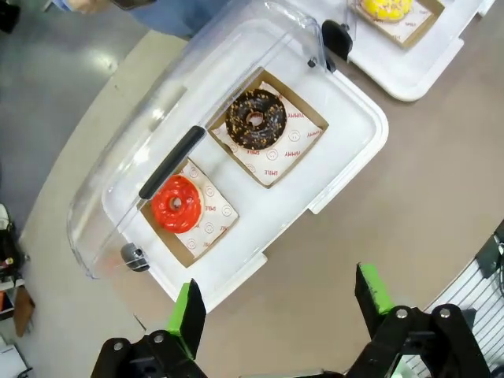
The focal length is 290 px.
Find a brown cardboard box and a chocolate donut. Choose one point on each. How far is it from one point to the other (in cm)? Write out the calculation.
Brown cardboard box: pixel (279, 86), depth ~ 41.0 cm
Chocolate donut: pixel (257, 104), depth ~ 41.2 cm
Difference in the image plane ~ 4.3 cm
Depth difference = 41.2 - 41.0 = 0.2 cm
Total distance = sqrt(difference in the image plane**2 + depth difference**2) = sqrt(4.3**2 + 0.2**2) = 4.3 cm
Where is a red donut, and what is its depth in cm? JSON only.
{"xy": [177, 204], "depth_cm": 46.3}
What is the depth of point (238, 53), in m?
0.262
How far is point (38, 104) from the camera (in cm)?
187.4
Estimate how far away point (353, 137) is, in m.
0.403
